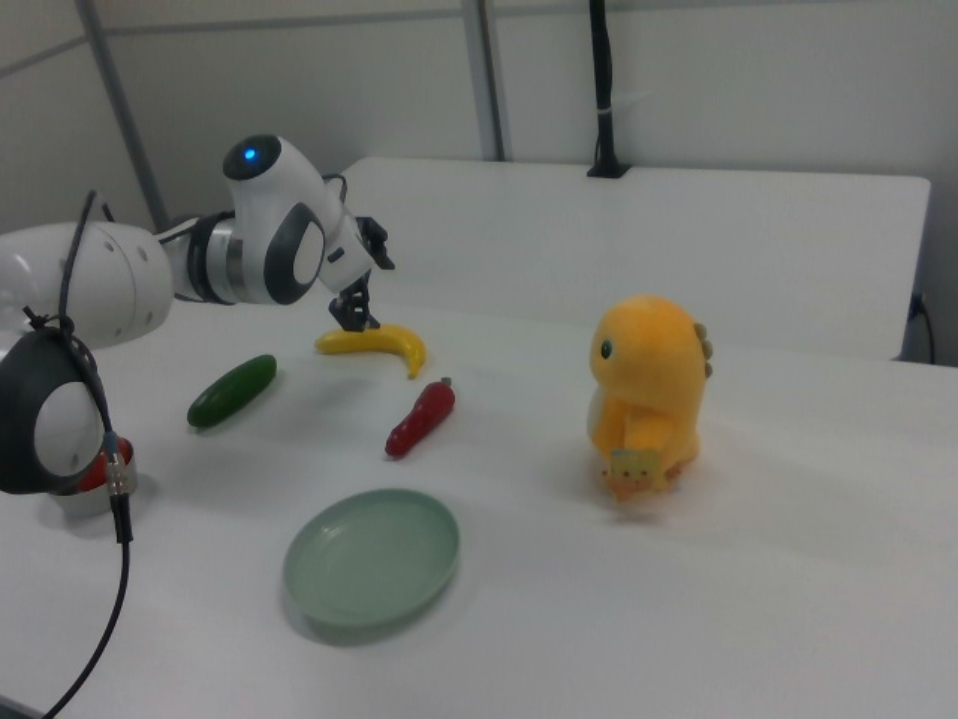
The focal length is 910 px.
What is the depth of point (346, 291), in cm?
118.3
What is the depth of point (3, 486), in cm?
63.8
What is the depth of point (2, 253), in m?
0.685
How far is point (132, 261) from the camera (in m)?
0.763
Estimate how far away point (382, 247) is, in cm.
125.3
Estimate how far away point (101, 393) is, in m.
0.685
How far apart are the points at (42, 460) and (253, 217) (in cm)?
41.2
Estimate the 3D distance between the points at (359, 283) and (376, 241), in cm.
8.8
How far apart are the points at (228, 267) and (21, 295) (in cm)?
31.3
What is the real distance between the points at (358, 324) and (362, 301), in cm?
3.1
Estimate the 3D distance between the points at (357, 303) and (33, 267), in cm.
55.2
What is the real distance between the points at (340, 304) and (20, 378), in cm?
57.1
